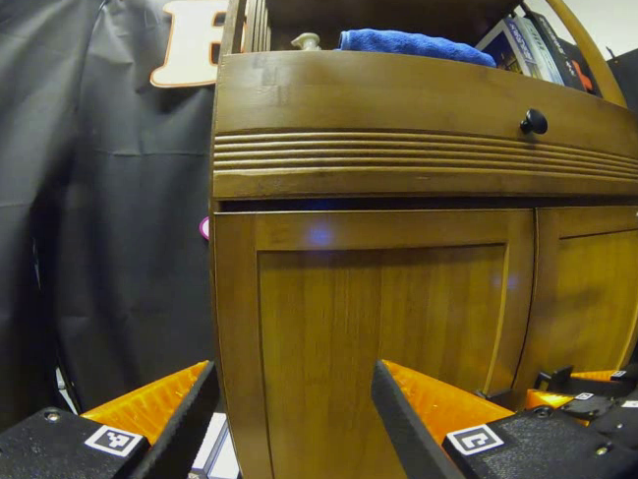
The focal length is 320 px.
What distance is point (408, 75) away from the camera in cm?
23.1

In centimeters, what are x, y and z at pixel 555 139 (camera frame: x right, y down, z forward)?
(24.5, -10.9, 23.8)

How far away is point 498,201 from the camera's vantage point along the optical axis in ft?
0.793

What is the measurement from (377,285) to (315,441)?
0.620 feet

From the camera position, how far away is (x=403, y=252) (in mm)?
235

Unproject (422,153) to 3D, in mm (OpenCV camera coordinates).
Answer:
(82, -75, 230)

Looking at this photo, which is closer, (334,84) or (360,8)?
(334,84)

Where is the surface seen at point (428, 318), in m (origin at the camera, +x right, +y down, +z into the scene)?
(0.091, 0.075, 0.243)

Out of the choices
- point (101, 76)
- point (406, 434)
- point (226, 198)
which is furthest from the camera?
point (101, 76)

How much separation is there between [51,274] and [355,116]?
570 mm

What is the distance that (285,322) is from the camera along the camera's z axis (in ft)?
0.774

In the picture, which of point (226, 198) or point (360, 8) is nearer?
point (226, 198)

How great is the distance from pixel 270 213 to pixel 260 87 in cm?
11.9

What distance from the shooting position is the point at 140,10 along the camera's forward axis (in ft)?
1.701

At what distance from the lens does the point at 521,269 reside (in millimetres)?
244

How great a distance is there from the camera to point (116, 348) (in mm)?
492

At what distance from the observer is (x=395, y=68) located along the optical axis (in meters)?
0.231

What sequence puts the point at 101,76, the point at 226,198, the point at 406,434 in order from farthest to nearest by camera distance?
1. the point at 101,76
2. the point at 226,198
3. the point at 406,434

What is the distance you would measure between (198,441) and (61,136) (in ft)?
1.987

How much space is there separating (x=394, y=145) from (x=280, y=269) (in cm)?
13.9

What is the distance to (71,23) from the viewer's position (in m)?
0.384

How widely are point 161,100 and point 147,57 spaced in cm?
16.4

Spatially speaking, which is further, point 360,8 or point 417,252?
point 360,8
